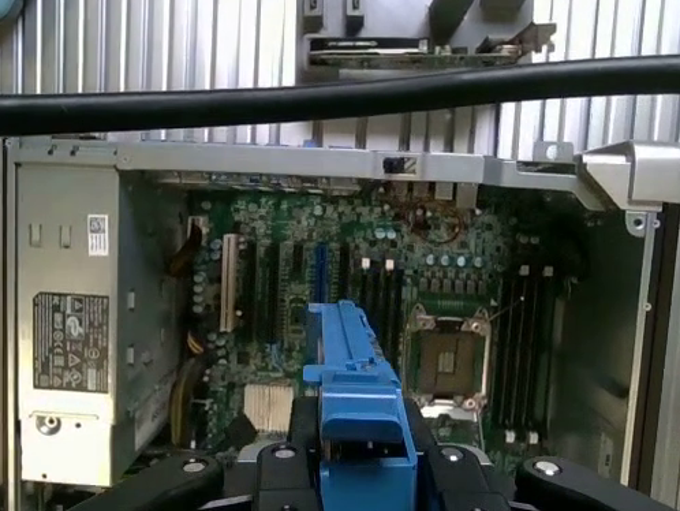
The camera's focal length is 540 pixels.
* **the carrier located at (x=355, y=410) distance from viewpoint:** 4.6 inches.
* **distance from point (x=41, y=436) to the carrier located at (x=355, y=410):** 12.3 inches.
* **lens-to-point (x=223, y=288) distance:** 18.5 inches.
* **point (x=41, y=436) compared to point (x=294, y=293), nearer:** Point (x=41, y=436).
